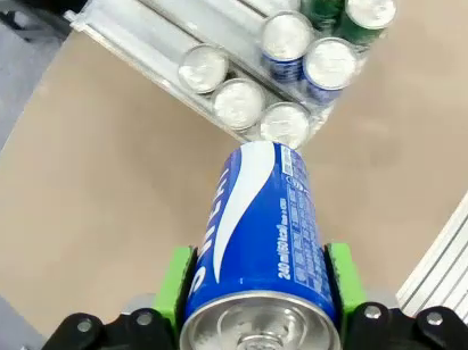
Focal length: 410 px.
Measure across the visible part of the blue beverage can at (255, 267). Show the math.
True span: about 4.3 cm
Endpoints: (195, 274), (324, 261)
Span in pixels = sqrt((324 - 195)^2 + (274 - 261)^2) = 130 px
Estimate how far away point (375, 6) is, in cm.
38.4
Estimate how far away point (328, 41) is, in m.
0.385
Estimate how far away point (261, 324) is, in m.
0.109
